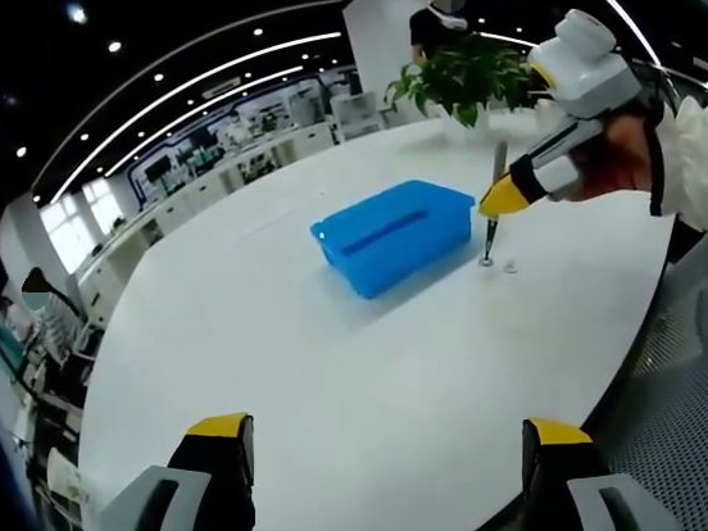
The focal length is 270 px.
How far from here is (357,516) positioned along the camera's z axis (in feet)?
0.389

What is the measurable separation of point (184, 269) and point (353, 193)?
1.355 feet

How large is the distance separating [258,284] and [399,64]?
3.226 metres

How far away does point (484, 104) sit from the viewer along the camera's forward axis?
547 mm

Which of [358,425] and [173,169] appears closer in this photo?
[358,425]

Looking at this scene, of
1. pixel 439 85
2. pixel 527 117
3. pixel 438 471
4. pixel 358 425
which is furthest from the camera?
pixel 527 117

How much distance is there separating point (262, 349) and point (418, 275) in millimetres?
186

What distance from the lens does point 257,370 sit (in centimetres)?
24.6

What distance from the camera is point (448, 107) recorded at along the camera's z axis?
1.928ft

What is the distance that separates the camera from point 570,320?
17.9 cm

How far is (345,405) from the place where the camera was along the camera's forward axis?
0.625 feet

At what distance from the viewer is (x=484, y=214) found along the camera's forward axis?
21.2cm

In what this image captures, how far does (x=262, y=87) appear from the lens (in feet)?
14.380

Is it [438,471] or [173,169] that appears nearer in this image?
[438,471]

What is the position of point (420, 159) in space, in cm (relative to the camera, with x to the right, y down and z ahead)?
(15.6, -26.5, 62.3)

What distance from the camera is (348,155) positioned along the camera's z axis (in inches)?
33.37

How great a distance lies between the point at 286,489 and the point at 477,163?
0.628m

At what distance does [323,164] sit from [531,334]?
800mm

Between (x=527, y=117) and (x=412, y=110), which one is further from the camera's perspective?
(x=412, y=110)

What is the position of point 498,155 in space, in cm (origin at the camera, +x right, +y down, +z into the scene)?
(11.7, -9.6, 19.2)

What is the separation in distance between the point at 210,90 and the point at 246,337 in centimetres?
587.1

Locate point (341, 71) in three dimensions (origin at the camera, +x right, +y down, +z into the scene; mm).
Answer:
(-414, -4106, 4663)

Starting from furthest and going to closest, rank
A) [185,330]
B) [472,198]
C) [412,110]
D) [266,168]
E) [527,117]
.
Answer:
[266,168] → [412,110] → [527,117] → [185,330] → [472,198]
